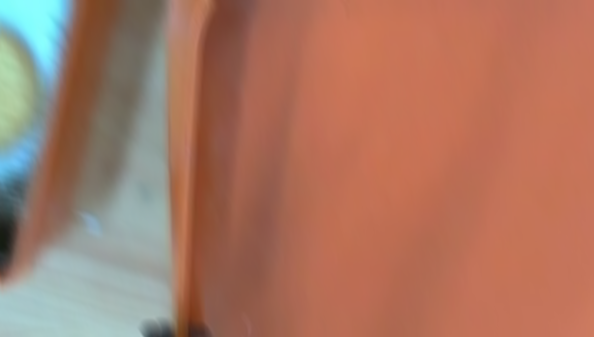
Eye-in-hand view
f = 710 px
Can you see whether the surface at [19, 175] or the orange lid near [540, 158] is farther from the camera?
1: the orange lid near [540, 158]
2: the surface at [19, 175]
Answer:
2
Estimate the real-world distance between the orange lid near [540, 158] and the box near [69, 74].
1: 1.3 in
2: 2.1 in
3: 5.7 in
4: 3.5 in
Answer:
3
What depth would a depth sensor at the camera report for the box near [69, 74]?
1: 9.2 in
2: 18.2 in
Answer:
1
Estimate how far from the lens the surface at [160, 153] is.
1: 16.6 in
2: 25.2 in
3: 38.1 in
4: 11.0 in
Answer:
4
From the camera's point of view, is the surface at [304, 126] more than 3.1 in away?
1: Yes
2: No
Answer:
1
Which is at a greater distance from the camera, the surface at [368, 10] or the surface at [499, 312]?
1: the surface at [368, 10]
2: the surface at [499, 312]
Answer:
2
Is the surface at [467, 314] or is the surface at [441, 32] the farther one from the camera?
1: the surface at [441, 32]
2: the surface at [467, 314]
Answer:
2
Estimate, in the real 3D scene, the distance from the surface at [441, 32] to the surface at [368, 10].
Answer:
0.8 in
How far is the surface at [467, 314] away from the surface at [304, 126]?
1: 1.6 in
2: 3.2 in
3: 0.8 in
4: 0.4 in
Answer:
2
